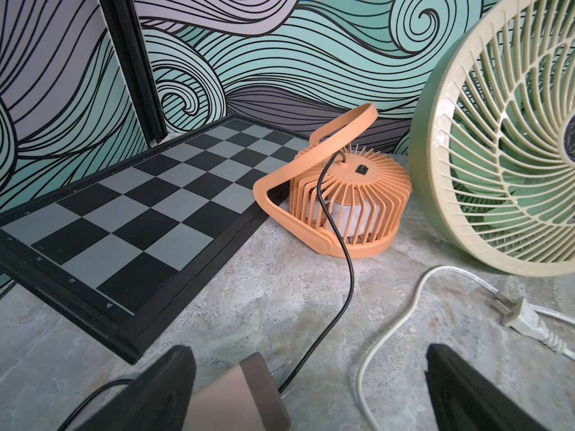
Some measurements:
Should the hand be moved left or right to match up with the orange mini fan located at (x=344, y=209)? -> Looks like right.
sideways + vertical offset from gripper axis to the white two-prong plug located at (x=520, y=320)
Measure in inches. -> It's 6.7 in right and 2.6 in down.
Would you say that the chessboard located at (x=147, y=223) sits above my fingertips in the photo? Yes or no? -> Yes.
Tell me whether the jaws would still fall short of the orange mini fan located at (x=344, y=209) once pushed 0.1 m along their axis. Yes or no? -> yes
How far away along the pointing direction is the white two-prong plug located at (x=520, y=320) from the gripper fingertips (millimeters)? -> 75 mm ahead.
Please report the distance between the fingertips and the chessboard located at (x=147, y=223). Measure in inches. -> The gap is 6.9 in.
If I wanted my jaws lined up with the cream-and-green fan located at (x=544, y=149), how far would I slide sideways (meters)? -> Something like 0.186 m right.
